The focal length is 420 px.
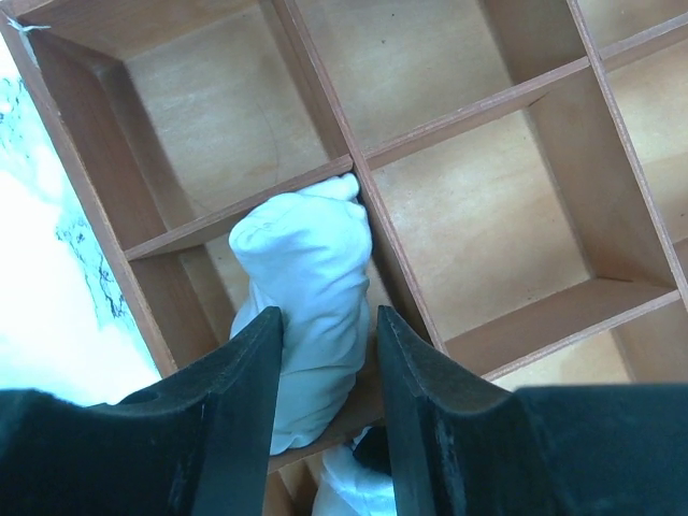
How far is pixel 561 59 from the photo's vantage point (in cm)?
15.5

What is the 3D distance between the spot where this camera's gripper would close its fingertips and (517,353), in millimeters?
68

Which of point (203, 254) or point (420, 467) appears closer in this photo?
point (420, 467)

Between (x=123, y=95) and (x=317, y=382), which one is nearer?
(x=317, y=382)

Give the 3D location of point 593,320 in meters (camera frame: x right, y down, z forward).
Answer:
(0.088, 0.022, 0.149)

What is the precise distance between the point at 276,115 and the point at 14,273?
0.441 feet

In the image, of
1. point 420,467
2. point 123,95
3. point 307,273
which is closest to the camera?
point 420,467

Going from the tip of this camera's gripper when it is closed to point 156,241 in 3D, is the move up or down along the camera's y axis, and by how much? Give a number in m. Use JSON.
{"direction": "up", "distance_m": 0.026}

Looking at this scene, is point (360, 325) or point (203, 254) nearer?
point (360, 325)

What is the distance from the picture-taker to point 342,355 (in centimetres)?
14.1

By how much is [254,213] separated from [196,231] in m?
0.024

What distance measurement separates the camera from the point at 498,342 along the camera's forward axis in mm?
164

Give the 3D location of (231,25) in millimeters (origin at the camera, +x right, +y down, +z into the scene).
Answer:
(-49, -99, 176)

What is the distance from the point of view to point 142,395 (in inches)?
2.97

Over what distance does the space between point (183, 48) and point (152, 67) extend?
0.050ft

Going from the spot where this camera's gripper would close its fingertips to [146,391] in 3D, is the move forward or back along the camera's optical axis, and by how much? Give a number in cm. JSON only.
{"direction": "back", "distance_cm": 7.1}

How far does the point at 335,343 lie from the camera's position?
0.140 metres

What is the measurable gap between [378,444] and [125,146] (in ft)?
0.503

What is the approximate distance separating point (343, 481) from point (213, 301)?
8.9 cm

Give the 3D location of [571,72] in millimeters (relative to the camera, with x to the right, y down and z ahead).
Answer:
(78, -65, 144)

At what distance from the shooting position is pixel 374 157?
0.505ft

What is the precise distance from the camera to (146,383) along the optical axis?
7.36 inches

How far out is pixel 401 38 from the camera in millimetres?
179

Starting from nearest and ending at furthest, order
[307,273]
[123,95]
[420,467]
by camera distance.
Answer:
[420,467] < [307,273] < [123,95]

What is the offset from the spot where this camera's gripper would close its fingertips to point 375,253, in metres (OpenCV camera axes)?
(0.018, -0.022, 0.022)

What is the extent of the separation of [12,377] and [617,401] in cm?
23.2

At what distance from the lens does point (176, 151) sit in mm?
178
